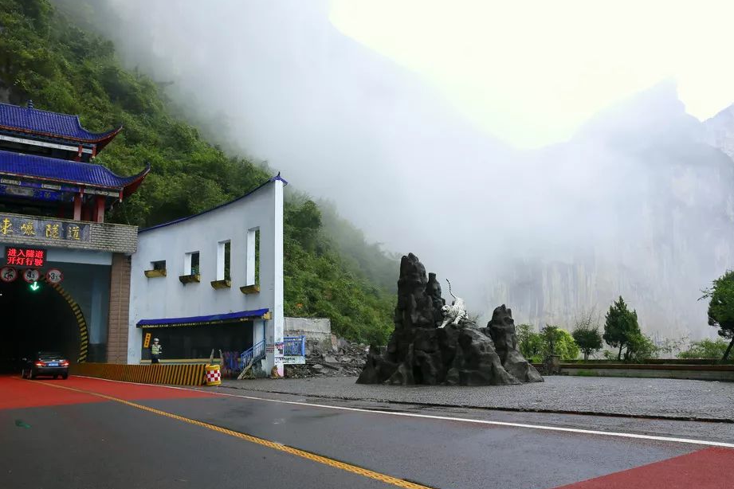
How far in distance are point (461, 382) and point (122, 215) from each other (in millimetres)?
30108

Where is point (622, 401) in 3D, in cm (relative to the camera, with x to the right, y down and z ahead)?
(516, 317, 1095)

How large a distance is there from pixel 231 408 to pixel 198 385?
9.36 m

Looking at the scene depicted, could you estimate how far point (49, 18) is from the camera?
2126 inches

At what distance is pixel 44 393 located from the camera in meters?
16.0

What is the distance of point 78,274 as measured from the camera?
100 ft

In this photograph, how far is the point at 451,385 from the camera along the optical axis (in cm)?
1751

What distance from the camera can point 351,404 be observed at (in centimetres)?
1169

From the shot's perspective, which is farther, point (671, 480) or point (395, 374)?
point (395, 374)

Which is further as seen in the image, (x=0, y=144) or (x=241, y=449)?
(x=0, y=144)

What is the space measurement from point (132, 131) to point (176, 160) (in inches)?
211

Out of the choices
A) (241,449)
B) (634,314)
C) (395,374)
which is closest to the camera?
(241,449)

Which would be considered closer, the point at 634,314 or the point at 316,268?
the point at 634,314

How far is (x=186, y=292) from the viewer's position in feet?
93.3

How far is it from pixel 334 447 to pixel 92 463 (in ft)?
8.54

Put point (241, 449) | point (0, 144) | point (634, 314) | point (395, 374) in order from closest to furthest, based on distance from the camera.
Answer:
point (241, 449)
point (395, 374)
point (0, 144)
point (634, 314)

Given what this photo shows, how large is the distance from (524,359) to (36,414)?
15.4 m

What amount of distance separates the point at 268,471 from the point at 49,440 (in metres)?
4.31

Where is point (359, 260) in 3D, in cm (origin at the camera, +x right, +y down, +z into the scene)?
(-88, 204, 6859)

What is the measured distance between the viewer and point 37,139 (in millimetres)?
30990

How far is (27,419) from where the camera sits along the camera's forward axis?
33.2ft

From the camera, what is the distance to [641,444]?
573 cm

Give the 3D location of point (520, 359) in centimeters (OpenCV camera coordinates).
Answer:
(561, 419, 1986)
